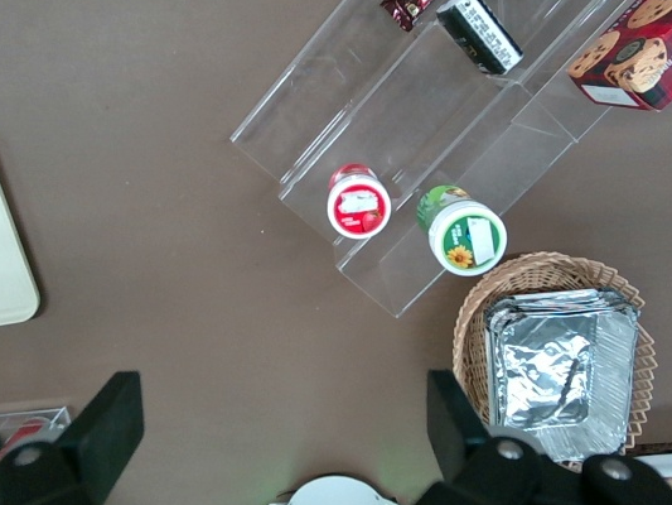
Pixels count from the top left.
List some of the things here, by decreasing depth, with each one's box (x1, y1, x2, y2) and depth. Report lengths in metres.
1. wicker basket: [453, 252, 657, 449]; 0.595 m
2. silver foil package: [485, 289, 638, 461]; 0.590 m
3. white tub with red label: [328, 164, 392, 240]; 0.419 m
4. white tub with green label: [417, 186, 507, 276]; 0.358 m

